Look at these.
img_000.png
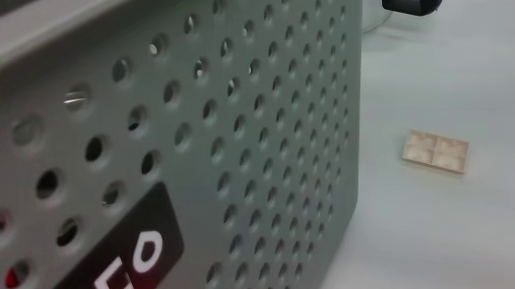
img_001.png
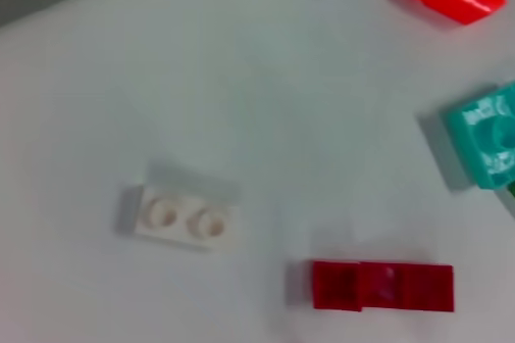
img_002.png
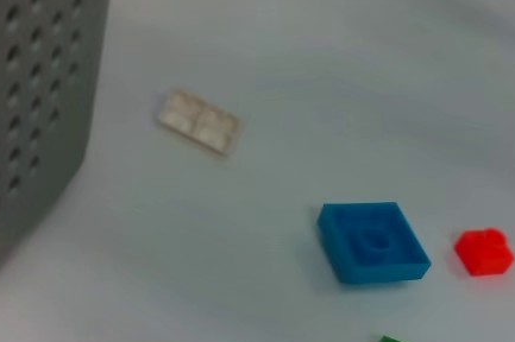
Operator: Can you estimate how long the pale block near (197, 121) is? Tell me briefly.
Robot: Around 3.3 centimeters long.
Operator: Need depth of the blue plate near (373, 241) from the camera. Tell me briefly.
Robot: 26.5 centimeters.
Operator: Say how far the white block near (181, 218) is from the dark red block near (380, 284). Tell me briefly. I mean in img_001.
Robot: Estimated: 7.4 centimeters.
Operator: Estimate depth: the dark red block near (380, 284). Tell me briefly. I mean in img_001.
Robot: 21.6 centimeters, roughly.
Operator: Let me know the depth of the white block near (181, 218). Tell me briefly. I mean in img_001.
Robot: Depth: 20.0 centimeters.
